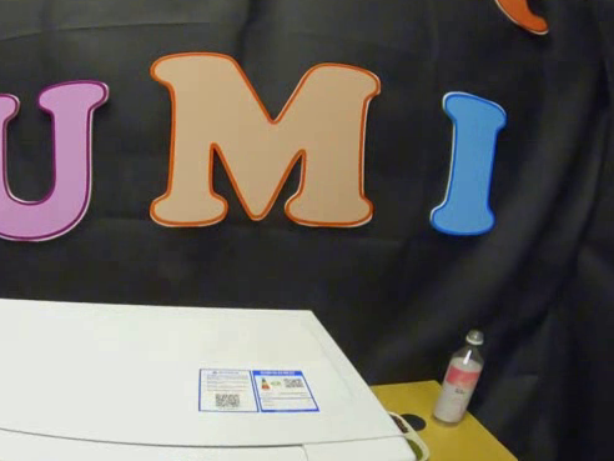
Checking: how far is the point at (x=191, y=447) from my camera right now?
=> 6.8 inches
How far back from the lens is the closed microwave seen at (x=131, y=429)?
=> 7.0 inches
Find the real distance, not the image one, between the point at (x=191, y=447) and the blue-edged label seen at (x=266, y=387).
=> 3.2 inches
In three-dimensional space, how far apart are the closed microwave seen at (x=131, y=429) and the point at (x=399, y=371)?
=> 22.6 inches
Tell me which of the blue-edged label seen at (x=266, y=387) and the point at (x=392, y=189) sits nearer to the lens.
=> the blue-edged label seen at (x=266, y=387)
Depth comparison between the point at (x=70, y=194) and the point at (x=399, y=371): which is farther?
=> the point at (x=399, y=371)
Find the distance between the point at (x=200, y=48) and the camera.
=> 21.3 inches
